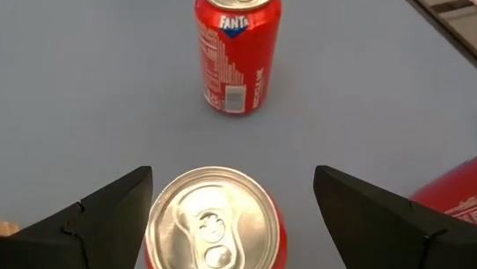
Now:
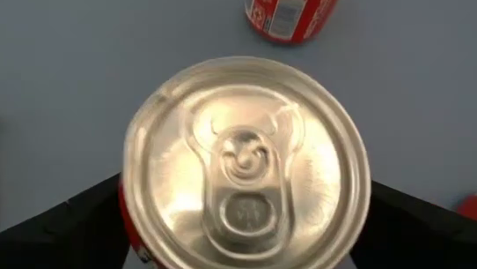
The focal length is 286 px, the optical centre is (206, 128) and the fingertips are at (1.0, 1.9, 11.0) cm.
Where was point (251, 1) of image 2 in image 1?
[207, 92]
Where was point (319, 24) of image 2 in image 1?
[262, 96]
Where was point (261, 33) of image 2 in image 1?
[221, 111]
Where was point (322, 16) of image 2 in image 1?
[261, 92]
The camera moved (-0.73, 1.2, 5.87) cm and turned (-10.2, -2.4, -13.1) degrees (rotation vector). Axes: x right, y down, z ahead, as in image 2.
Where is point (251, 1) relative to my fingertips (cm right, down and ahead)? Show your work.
Match in image 1: (207, 92)
Lens distortion: small
Corrected for the turn = (207, 92) rotated by (10.2, 2.4, 13.1) degrees = (234, 41)
Parallax in y = 41 - 1 = 40 px
Pixels from centre = 41 - 128 = -87 px
Depth = (focal length · move down - pixels from centre · move ahead) / parallax = (286 · 1.2 - (-87) · 5.87) / 40 = (343.2 - (-510.69)) / 40 = 853.89 / 40 = 21.3 cm
Right of the camera = (x - centre x) · depth / focal length = (251 - 206) · 21.3 / 286 = 3.4 cm
Down from the camera = (y - centre y) · depth / focal length = (1 - 128) · 21.3 / 286 = -9.5 cm
Offset = (right, down, depth) - fingertips = (3.4, -9.5, 21.3) - (1.0, 1.9, 11.0) = (2.4, -11.4, 10.3) cm
Would the fingertips close on that exact spot? no
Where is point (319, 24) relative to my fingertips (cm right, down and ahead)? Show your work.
Match in image 1: (262, 96)
Lens distortion: small
Corrected for the turn = (262, 96) rotated by (10.2, 2.4, 13.1) degrees = (289, 58)
Parallax in y = 58 - 24 = 34 px
Pixels from centre = 58 - 128 = -70 px
Depth = (focal length · move down - pixels from centre · move ahead) / parallax = (286 · 1.2 - (-70) · 5.87) / 34 = (343.2 - (-410.9)) / 34 = 754.1 / 34 = 22.2 cm
Right of the camera ≈ 8.9 cm
Down from the camera ≈ -8.2 cm
Offset = (right, down, depth) - fingertips = (8.9, -8.2, 22.2) - (1.0, 1.9, 11.0) = (7.9, -10.1, 11.2) cm
Would the fingertips close on that exact spot? no
